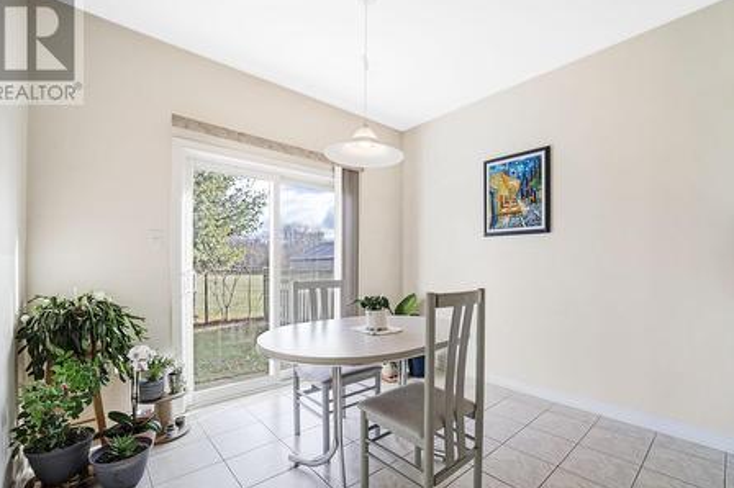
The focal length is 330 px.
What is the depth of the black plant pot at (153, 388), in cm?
213.7
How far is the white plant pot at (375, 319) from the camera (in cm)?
190.7
